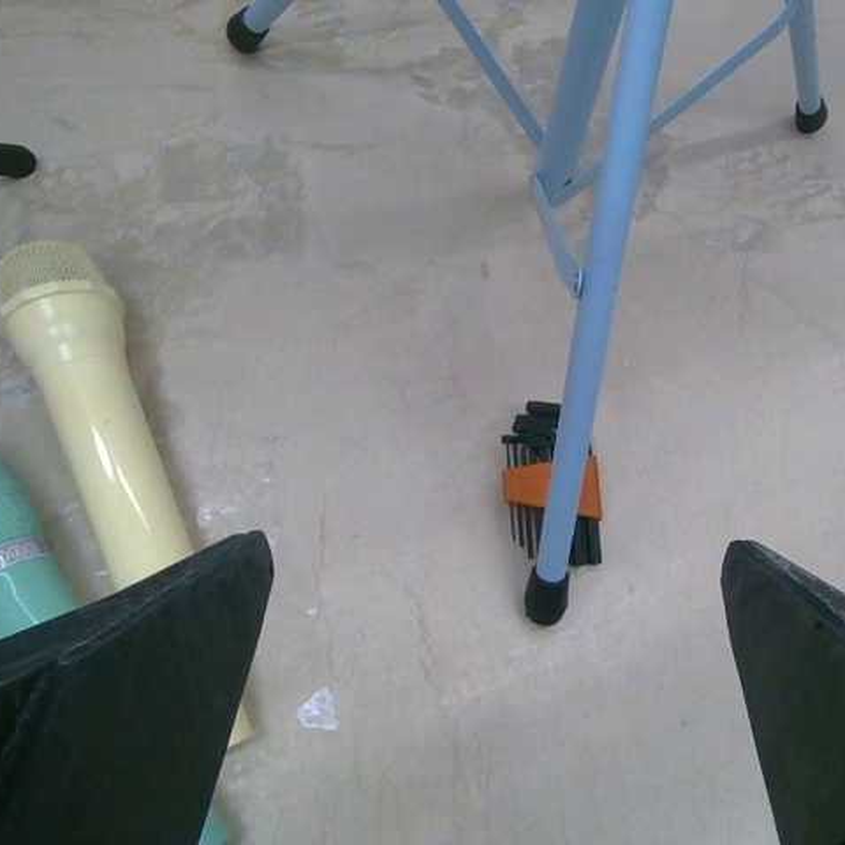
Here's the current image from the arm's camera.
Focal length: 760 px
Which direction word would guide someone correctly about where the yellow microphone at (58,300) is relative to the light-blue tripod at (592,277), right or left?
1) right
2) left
2

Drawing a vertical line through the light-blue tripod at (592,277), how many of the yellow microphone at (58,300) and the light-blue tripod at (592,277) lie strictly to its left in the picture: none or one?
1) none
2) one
2

